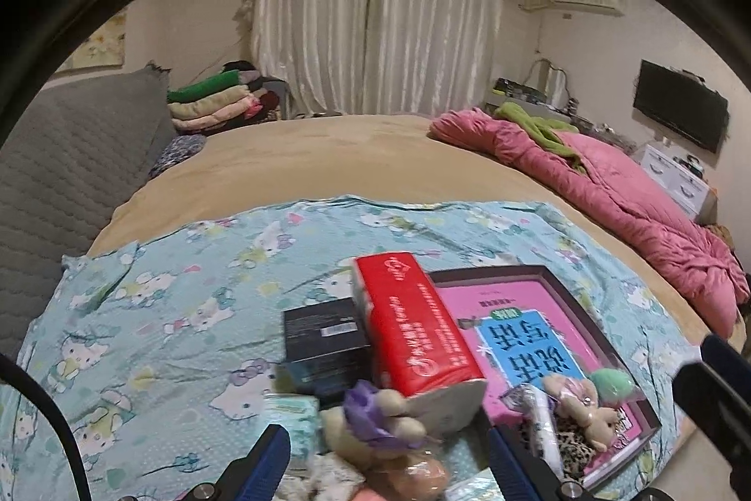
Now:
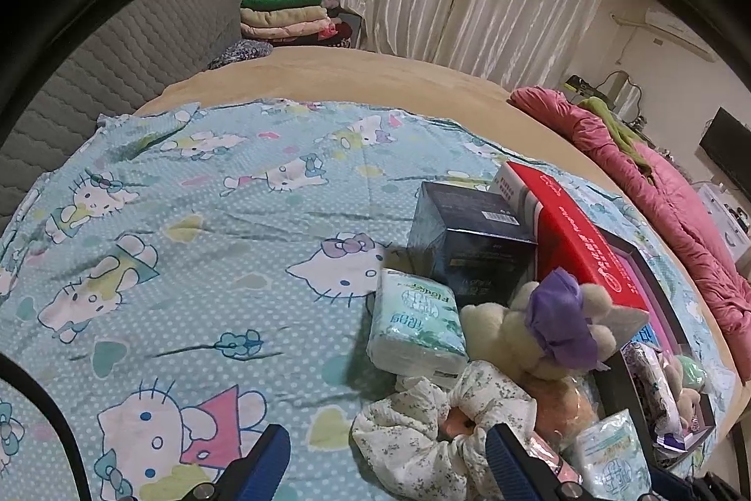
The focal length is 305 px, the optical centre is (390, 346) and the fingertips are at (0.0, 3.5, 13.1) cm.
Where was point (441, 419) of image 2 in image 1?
[303, 497]
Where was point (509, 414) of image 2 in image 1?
[330, 497]
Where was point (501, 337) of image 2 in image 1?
[342, 434]
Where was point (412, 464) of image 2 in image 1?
out of view
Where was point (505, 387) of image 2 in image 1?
[342, 473]
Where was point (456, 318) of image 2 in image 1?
[307, 426]
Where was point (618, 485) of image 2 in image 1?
out of view
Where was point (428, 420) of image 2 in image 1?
[290, 500]
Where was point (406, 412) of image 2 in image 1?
[279, 495]
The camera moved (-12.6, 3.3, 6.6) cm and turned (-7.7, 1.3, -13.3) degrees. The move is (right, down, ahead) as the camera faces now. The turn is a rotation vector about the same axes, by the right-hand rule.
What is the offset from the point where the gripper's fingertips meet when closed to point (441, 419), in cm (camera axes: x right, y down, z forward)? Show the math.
Match in image 1: (303, 497)
Lens distortion: too large to triangulate
Depth by eye ~ 16.1 cm
Right of the camera ~ 2.8 cm
Down from the camera ~ 4.0 cm
From the fingertips = (right, down, depth) - fingertips = (2.8, 4.0, 16.1) - (0.0, 3.5, 13.1) = (2.8, 0.5, 3.0) cm
Between the fingers? no
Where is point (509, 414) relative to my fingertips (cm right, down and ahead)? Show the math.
Match in image 1: (330, 497)
Lens distortion: too large to triangulate
Depth by eye ~ 13.9 cm
Right of the camera ~ 5.9 cm
Down from the camera ~ 3.3 cm
From the fingertips = (right, down, depth) - fingertips = (5.9, 3.3, 13.9) - (0.0, 3.5, 13.1) = (5.9, -0.2, 0.8) cm
Between the fingers? no
